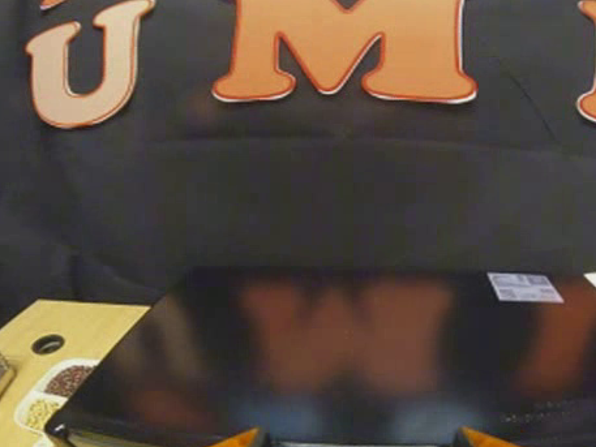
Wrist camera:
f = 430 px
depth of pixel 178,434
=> 155 millimeters
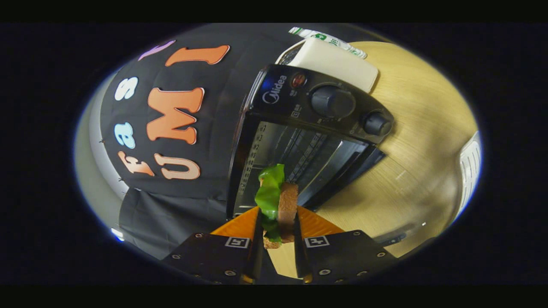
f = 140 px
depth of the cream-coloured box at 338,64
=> 140 millimeters
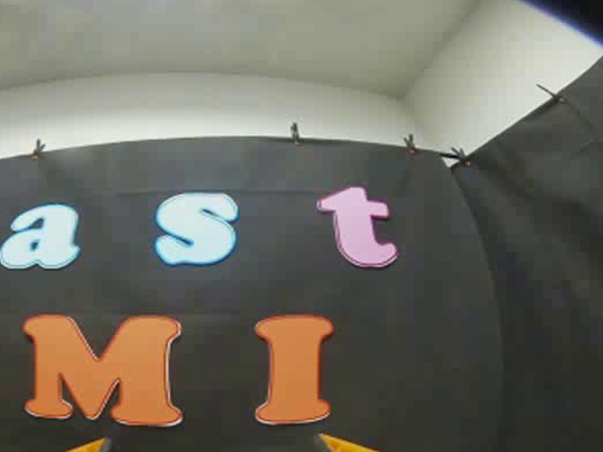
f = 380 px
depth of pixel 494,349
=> 844 millimeters
